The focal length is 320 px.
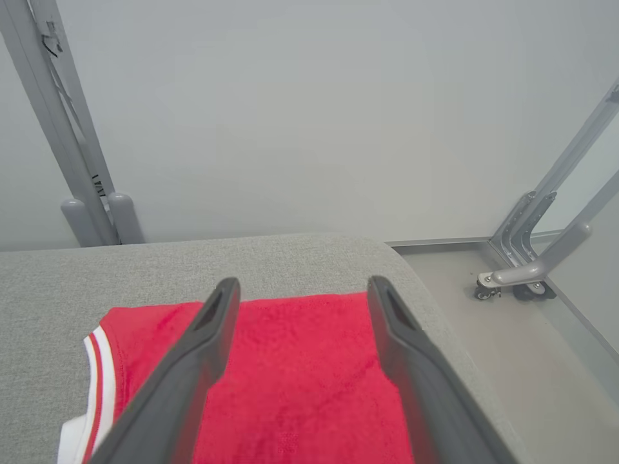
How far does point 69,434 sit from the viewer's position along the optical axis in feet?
0.641

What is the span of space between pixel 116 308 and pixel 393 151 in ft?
1.882

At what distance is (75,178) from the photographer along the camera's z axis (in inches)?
21.36

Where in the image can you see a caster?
(483, 293)

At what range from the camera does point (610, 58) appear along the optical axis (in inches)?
23.31

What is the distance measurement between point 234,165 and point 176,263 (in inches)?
13.20

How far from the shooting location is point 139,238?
0.681 meters

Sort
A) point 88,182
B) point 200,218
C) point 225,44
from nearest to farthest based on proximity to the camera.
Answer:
point 225,44
point 88,182
point 200,218

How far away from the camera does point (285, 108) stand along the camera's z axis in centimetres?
55.0

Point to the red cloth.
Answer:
[299, 361]

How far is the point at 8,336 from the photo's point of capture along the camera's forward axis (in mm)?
231

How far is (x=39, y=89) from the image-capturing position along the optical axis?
0.433 m

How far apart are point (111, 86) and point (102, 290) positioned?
34.9 cm

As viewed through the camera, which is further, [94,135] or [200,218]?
[200,218]

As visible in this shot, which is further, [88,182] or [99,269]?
[88,182]

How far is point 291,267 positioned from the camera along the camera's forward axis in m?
0.344

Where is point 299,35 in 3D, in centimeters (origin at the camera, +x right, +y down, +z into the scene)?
(-1.5, -29.3, 47.0)

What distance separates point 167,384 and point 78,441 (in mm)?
202

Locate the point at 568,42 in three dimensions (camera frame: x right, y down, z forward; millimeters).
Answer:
(458, -335, 557)
